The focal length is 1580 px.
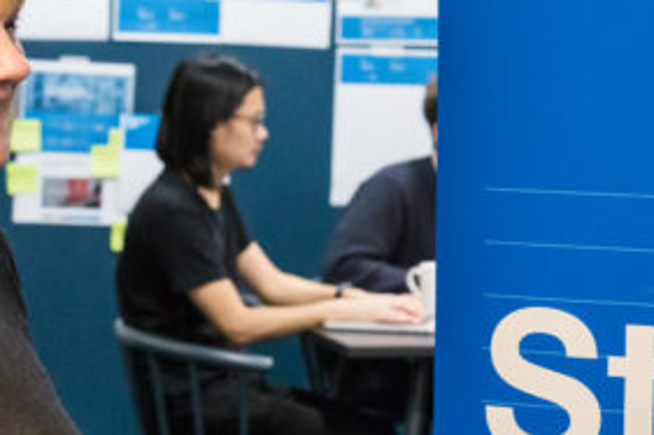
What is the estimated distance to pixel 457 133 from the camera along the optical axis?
5.55ft

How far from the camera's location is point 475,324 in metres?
1.70

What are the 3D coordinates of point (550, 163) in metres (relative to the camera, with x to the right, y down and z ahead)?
(0.24, -0.06, 1.67)

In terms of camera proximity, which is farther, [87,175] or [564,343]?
[87,175]

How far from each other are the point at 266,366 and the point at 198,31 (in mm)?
1511

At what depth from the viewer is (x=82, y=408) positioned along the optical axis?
4.92m

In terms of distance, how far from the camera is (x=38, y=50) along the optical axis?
4.86 m

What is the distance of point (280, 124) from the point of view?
4.90 metres

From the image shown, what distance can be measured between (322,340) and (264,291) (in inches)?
20.5

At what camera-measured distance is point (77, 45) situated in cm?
485

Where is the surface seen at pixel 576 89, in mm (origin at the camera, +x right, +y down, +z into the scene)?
(262, -135, 1649)

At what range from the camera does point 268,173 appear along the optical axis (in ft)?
16.1

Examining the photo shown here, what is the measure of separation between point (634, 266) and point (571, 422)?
0.18 metres

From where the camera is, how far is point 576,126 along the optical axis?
165 centimetres

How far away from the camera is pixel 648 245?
5.40ft

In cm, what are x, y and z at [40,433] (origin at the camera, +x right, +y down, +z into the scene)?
(-27, 20, 149)

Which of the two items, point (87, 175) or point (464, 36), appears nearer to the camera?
point (464, 36)

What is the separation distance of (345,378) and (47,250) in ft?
3.58

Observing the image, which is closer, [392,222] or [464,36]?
[464,36]

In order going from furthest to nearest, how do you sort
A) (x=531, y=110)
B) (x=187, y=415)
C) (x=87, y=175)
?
1. (x=87, y=175)
2. (x=187, y=415)
3. (x=531, y=110)

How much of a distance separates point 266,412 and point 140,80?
4.54ft

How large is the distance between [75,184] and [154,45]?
49 centimetres

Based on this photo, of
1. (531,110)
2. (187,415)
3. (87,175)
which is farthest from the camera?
(87,175)
